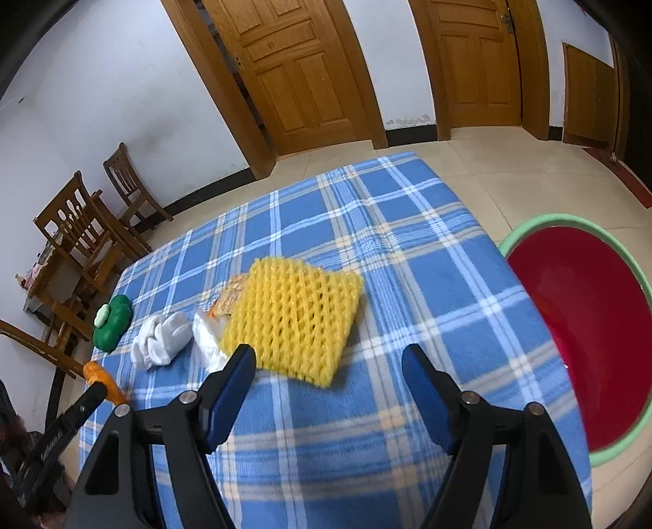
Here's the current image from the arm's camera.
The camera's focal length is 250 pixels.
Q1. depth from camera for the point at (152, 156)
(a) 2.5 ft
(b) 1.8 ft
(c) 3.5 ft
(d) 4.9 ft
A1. d

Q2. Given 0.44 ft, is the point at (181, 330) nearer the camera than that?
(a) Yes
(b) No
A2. b

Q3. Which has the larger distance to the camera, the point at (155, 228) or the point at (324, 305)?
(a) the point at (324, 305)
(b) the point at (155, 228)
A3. b

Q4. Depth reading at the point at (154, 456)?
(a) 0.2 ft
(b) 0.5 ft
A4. b

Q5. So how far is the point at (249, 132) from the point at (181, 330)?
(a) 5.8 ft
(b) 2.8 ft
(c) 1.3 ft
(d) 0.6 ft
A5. a

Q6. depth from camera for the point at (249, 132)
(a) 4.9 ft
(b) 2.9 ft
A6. a

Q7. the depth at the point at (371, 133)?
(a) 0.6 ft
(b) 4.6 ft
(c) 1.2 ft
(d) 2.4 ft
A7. b

